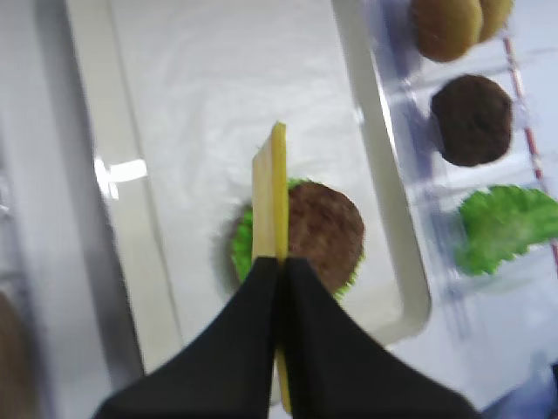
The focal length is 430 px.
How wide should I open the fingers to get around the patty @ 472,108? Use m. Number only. 0.069
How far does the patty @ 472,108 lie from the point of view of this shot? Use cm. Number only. 38.9
